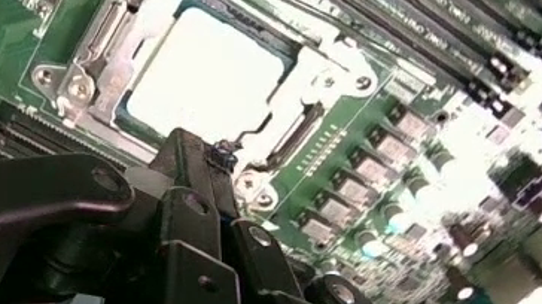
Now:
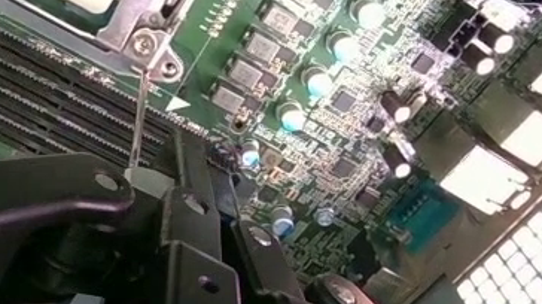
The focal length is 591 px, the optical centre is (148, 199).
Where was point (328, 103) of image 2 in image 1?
[401, 232]
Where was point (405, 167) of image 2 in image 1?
[468, 290]
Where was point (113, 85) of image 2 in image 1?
hidden
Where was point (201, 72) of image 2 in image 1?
[293, 202]
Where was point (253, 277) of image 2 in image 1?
on the gripper
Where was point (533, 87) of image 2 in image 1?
out of view
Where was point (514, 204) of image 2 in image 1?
out of view
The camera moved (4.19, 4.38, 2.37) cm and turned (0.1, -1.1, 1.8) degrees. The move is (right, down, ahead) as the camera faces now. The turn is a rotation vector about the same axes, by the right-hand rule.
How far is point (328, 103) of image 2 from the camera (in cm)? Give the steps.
Same point in image 1: (401, 232)
Lens distortion: small
Without the rotation = (401, 232) rotated by (-0.1, 1.1, -1.8) degrees = (415, 225)
Shift in y = 225 - 103 = 122 px
Pixels from centre = 225 - 199 = 26 px
Depth = (focal length * move down - pixels from centre * move ahead) / shift = (591 * 4.38 - 26 * 2.37) / 122 = (2588.58 - 61.62) / 122 = 2526.96 / 122 = 20.7 cm
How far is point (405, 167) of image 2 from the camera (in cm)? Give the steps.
Same point in image 1: (468, 290)
Lens distortion: small
Without the rotation = (468, 290) rotated by (-0.1, 1.1, -1.8) degrees = (486, 282)
Shift in y = 282 - 167 = 115 px
Pixels from centre = 282 - 199 = 83 px
Depth = (focal length * move down - pixels from centre * move ahead) / shift = (591 * 4.38 - 83 * 2.37) / 115 = (2588.58 - 196.71) / 115 = 2391.87 / 115 = 20.8 cm
